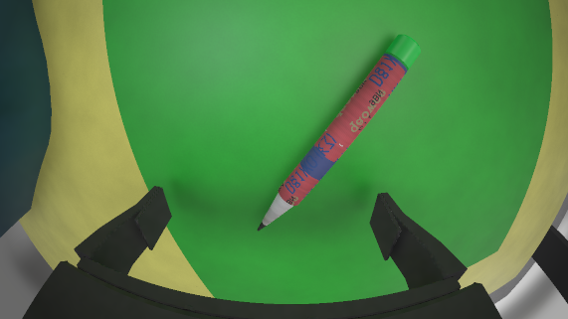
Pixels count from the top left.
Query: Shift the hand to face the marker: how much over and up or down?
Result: right 1.4 inches; up 1.7 inches
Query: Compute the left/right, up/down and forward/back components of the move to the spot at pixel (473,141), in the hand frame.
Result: right 4.9 inches; up 1.2 inches; forward 0.4 inches
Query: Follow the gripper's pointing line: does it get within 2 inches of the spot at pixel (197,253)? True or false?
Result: false
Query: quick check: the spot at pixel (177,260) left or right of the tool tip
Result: left
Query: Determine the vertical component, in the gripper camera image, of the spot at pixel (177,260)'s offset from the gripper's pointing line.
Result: down 2.8 inches
